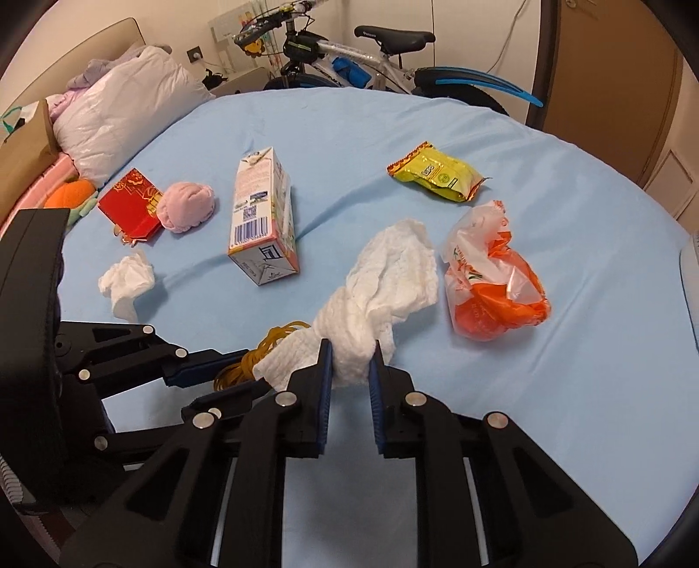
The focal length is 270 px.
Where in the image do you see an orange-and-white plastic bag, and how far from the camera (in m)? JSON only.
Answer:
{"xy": [494, 280], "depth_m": 0.121}

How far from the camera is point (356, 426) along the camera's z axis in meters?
0.14

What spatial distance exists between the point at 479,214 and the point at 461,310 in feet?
0.23

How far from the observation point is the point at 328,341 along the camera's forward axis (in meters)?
0.12

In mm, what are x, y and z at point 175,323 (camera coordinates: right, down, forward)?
(-151, 37, 197)

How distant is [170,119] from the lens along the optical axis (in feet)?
1.86

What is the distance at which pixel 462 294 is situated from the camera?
136 millimetres

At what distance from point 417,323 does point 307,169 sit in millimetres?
215

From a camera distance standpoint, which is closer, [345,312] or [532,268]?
[345,312]

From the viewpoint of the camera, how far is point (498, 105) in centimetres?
57.2

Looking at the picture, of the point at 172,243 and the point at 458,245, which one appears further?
the point at 172,243

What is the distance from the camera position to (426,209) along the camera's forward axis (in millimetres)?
228

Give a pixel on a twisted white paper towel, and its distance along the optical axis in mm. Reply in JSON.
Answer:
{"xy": [385, 280], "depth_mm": 140}

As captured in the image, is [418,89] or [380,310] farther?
[418,89]

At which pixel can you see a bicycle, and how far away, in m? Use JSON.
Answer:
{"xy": [350, 57], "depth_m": 0.667}

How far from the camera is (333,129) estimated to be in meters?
0.34

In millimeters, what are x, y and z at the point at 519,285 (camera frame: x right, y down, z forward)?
(95, 2, 129)

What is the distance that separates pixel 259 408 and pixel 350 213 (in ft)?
0.63

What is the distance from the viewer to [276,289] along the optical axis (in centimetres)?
20.4

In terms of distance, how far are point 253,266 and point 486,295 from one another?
155mm
